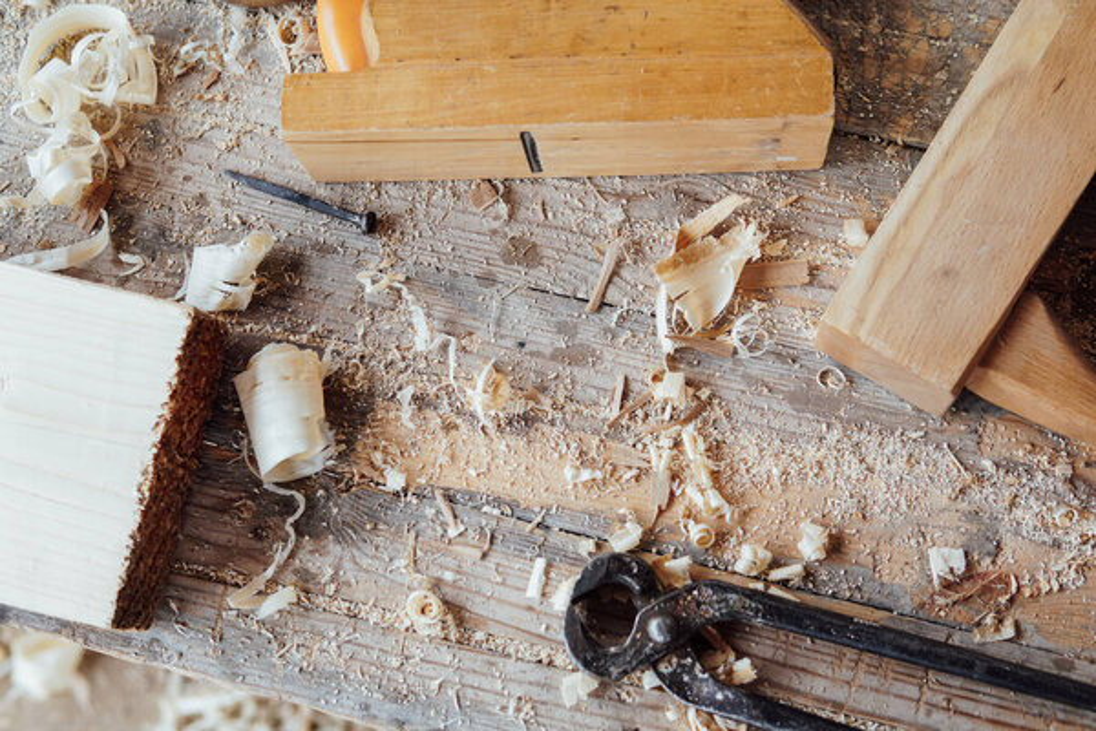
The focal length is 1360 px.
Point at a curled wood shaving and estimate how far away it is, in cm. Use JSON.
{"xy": [285, 412], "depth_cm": 55.4}
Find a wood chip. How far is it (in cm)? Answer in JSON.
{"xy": [707, 220], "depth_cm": 57.9}
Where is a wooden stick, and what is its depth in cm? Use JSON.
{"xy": [605, 275], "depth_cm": 58.1}
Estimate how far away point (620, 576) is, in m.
0.537
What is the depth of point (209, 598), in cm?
56.0
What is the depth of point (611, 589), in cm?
55.0
